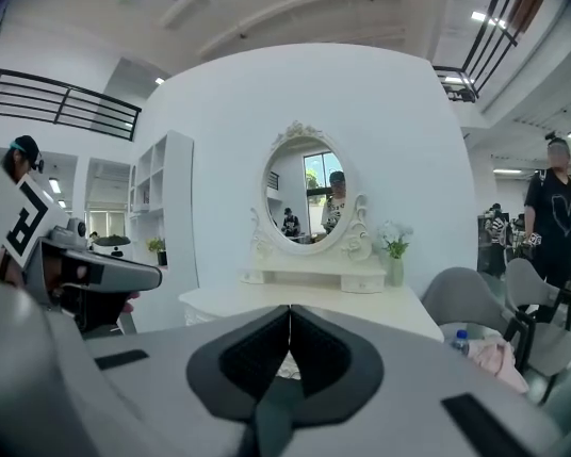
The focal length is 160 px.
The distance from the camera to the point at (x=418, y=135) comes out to 23.3 in.
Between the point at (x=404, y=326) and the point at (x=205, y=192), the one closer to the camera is the point at (x=404, y=326).
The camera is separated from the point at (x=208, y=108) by 45.9 in.
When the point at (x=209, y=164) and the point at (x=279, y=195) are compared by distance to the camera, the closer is the point at (x=279, y=195).
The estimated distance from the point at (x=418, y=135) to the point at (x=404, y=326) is 33.2 in.
